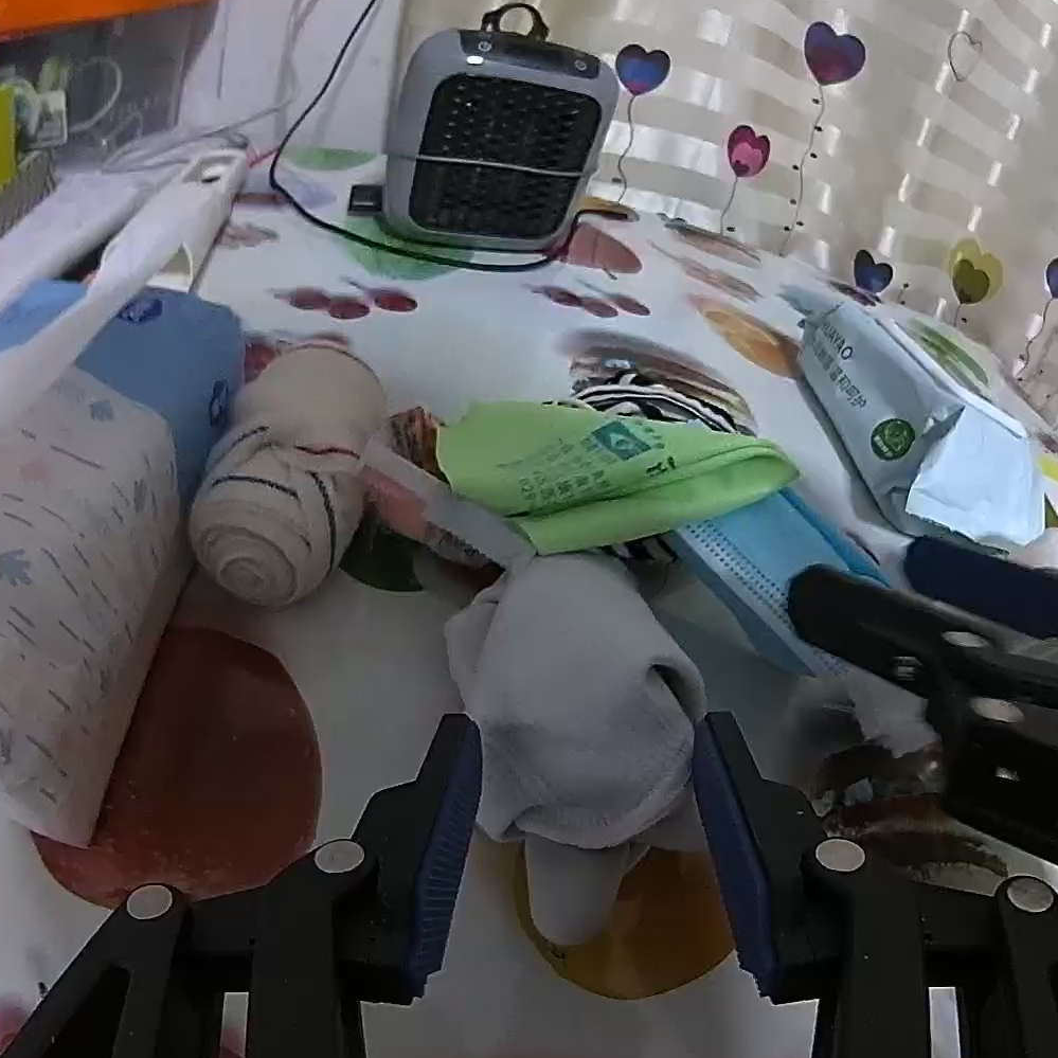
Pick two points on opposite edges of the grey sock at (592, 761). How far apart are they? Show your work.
Actual size ≈ 8.3 cm
Opposite edges: (554, 556), (617, 891)
Size in pixels = √((617 − 554)² + (891 − 556)²) = 341 px
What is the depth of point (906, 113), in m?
0.454
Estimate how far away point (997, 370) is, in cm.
55.3
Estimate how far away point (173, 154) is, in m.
0.363
